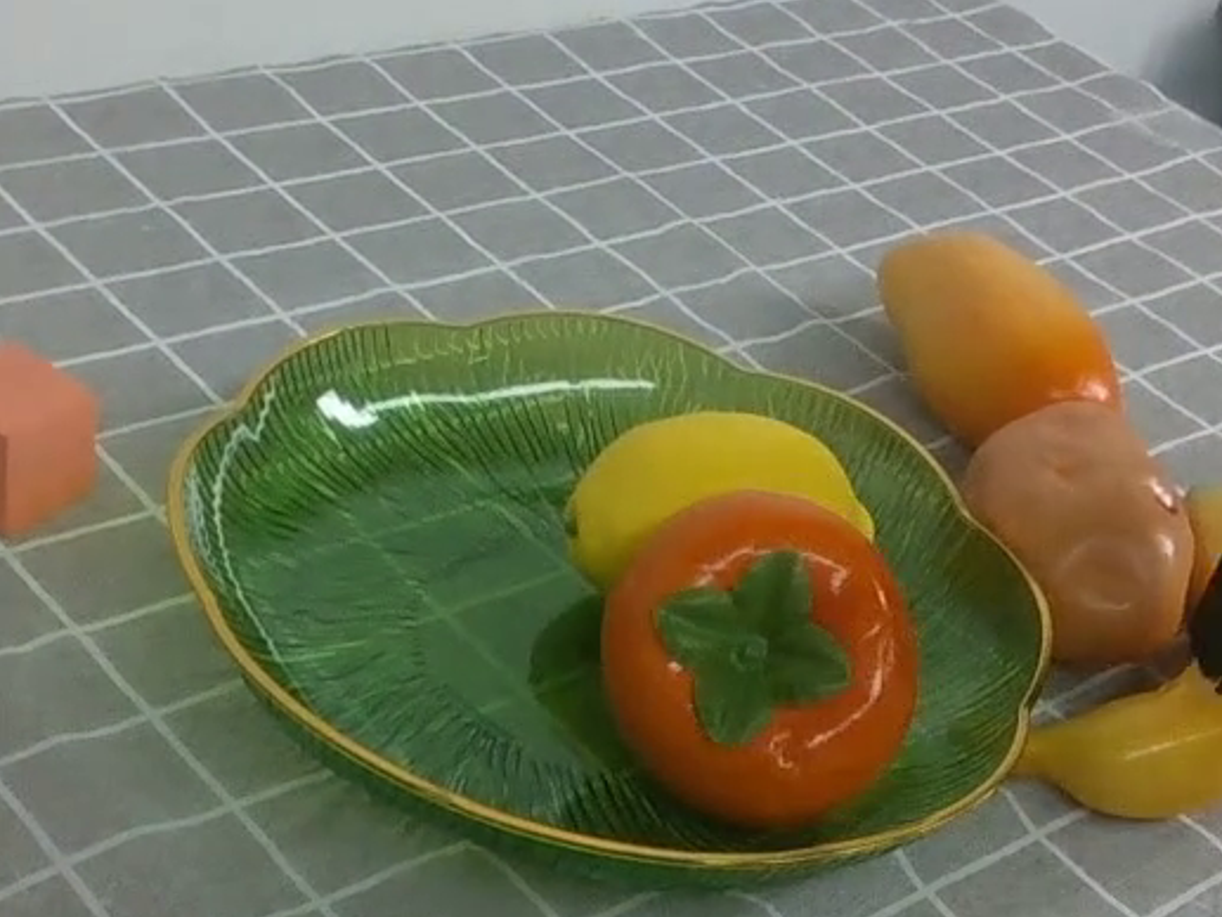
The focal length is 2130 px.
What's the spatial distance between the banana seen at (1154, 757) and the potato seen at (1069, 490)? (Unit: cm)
Estimated: 9.4 cm.
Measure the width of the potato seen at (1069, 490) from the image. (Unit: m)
0.052 m, roughly.
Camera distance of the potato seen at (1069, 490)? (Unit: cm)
Approximately 66.5 cm.
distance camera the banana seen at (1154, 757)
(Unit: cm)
Around 62.2 cm.
